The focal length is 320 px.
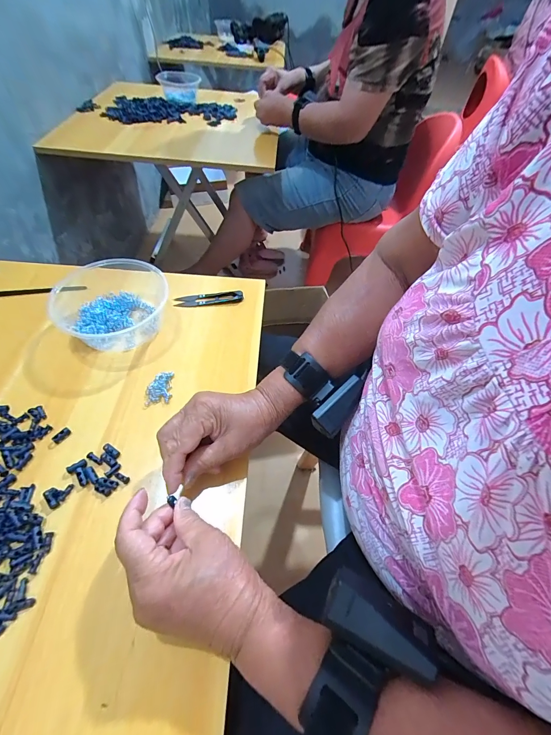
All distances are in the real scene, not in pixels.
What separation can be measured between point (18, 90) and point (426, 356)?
4.079 feet

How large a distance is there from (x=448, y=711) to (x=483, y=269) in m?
0.26

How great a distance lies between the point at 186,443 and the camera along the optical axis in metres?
0.29

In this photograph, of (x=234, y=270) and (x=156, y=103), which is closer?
(x=156, y=103)

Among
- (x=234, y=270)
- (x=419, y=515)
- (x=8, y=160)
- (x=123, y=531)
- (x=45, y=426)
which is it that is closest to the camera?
(x=419, y=515)

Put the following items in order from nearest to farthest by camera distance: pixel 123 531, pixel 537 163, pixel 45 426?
pixel 537 163 < pixel 123 531 < pixel 45 426

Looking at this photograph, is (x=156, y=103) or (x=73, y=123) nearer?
(x=73, y=123)

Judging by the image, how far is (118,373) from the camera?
40.1 centimetres

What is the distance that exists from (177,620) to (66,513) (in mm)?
159

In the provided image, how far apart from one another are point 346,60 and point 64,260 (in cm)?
91.3

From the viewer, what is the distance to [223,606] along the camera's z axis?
22.4cm

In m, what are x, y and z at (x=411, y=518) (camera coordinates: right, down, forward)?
(0.096, 0.106, 0.223)

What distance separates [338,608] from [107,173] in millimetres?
1293

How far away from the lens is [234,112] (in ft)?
3.29

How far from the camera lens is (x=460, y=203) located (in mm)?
230

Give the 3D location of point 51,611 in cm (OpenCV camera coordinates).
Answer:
(-18.7, 20.4, 26.4)

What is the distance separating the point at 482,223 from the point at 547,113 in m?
0.06

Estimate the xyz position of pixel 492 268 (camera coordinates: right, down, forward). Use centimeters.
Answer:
(12.7, -5.8, 18.6)

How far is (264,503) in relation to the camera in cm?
78.3

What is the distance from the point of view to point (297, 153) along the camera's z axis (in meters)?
1.09

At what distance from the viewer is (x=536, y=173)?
0.546 ft

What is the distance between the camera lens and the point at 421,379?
0.738 ft

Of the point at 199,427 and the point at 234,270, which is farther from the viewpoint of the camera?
the point at 234,270
